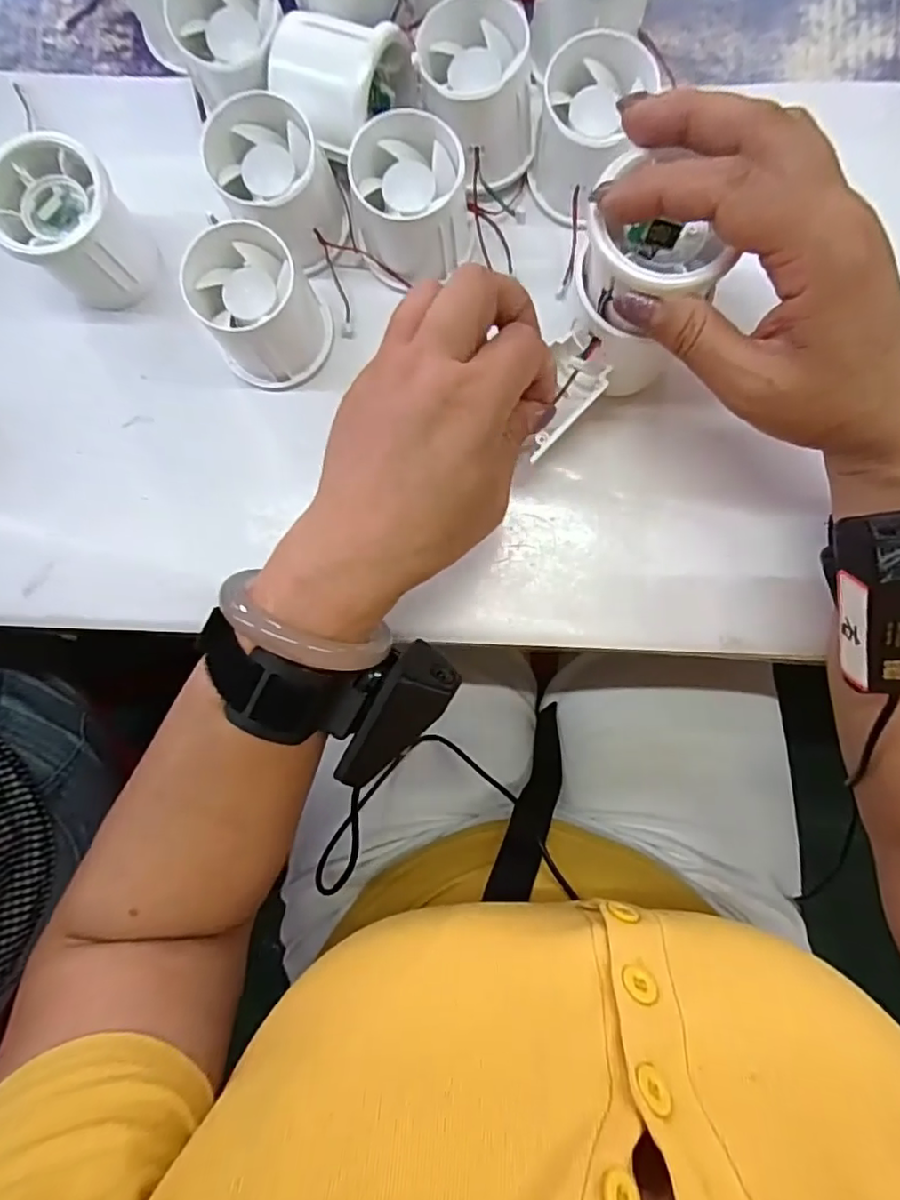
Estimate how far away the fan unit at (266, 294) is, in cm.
28.3
